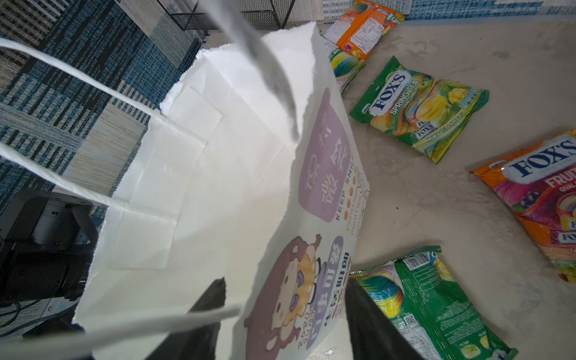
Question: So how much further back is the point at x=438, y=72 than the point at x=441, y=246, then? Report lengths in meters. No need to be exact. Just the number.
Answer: 0.08

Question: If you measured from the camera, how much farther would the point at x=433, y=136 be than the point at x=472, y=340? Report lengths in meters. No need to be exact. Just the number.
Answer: 0.08

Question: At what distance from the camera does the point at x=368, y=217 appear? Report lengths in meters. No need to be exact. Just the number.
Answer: 0.34

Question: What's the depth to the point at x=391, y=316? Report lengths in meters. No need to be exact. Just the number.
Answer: 0.26

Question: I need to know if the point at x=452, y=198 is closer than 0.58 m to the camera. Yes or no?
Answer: Yes

